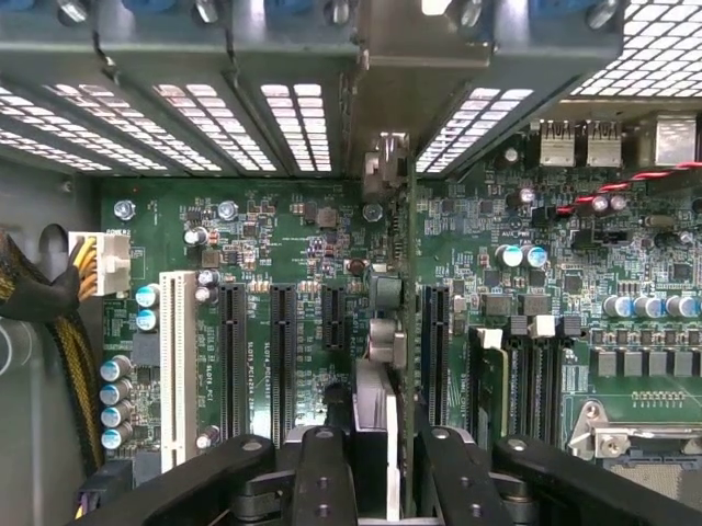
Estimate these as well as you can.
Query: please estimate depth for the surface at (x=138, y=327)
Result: 17.5 cm.
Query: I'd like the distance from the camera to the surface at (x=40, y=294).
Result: 11.5 cm.
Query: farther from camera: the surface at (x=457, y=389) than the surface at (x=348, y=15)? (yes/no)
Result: Yes.
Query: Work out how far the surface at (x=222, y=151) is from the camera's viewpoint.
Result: 13.1 cm.
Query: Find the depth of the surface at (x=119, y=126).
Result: 10.5 cm.
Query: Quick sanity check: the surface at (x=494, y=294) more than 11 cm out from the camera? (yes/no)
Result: Yes.
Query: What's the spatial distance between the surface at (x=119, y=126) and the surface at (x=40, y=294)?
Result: 5.1 cm.
